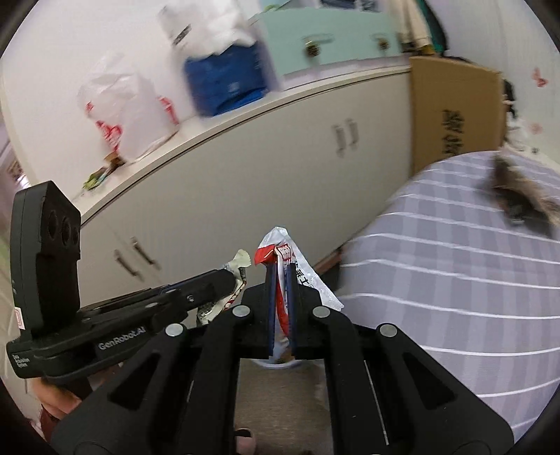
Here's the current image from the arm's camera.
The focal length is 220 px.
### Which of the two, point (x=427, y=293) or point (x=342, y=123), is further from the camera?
Probably point (x=342, y=123).

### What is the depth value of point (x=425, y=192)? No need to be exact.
Estimated at 0.21 meters.

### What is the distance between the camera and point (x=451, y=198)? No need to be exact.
Close to 0.19 meters.

